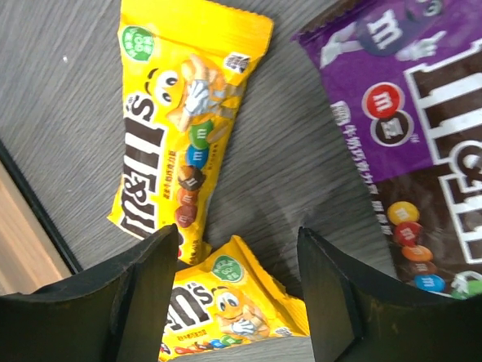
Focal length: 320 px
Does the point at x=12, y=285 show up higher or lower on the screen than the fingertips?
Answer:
lower
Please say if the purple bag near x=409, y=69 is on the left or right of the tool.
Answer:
right
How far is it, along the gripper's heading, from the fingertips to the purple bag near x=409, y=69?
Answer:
6 mm
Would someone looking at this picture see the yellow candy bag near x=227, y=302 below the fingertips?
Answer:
yes
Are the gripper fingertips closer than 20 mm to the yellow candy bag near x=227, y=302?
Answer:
no
